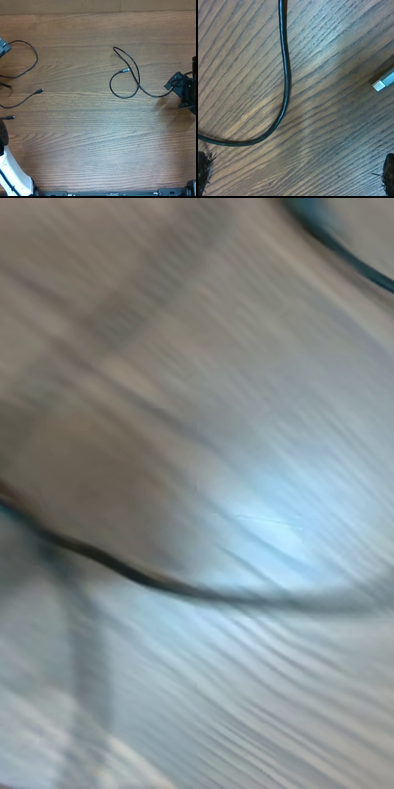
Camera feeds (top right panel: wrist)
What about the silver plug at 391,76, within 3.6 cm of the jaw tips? No
